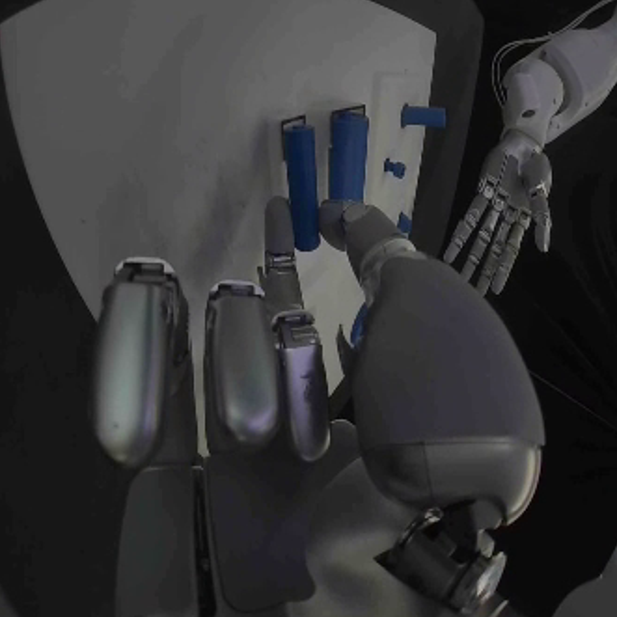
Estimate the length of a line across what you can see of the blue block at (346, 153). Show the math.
True span ≈ 2.5 cm
Edge pixels: (328, 153), (366, 155)
Span in the image = √((366 - 328)² + (155 - 153)²) = 38 px
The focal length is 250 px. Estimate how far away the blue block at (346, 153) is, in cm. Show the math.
Distance from the camera = focal length × true span / span in the image = 250 × 2.5 / 38 = 16.4 cm
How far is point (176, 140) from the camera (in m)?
0.092
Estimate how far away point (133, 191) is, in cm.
8.4
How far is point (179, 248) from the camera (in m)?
0.111
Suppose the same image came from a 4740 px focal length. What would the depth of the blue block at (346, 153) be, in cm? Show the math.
Distance from the camera = focal length × true span / span in the image = 4740 × 2.5 / 38 = 311.8 cm
